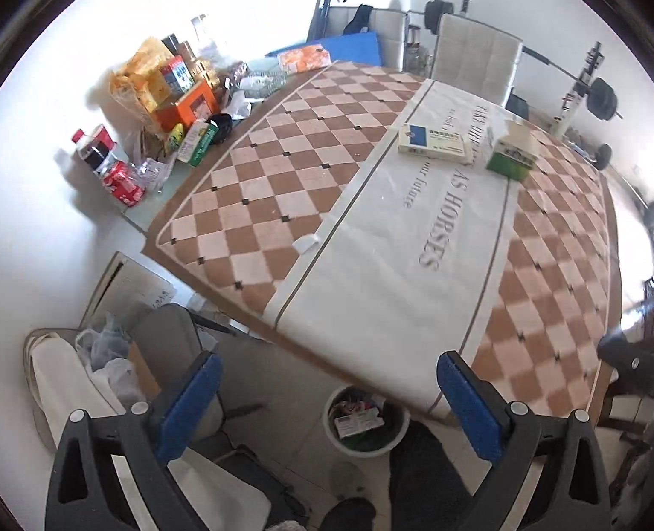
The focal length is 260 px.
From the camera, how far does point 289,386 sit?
3.173 feet

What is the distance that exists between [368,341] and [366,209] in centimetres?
19.0

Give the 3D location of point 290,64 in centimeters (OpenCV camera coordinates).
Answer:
(-9.9, -55.2, 55.6)

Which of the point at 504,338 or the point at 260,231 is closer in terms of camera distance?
the point at 504,338

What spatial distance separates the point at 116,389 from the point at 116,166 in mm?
489

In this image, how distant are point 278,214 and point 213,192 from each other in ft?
0.48

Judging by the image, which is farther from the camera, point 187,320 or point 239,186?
point 187,320

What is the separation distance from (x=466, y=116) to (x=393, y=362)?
1.755 feet

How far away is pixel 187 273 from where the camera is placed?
1.239ft

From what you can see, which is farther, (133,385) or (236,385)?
(236,385)

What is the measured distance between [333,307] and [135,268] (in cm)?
73.9

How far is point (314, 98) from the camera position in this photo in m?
0.52

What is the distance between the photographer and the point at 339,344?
0.999 ft

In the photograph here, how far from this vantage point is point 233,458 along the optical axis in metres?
0.74

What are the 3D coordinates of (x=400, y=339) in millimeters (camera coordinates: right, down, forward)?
(89, 89, 298)

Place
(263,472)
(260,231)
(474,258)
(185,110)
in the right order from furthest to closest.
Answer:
(263,472), (185,110), (260,231), (474,258)

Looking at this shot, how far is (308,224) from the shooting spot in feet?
1.23

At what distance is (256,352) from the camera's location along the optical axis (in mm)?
1044

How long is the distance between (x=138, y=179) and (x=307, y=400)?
0.94m

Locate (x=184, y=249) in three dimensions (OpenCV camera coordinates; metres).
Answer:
(-0.236, -0.028, 0.386)

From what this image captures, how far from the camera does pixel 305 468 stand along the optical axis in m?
0.81

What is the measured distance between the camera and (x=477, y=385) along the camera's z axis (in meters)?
0.07

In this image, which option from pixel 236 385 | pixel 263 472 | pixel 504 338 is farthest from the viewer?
pixel 236 385
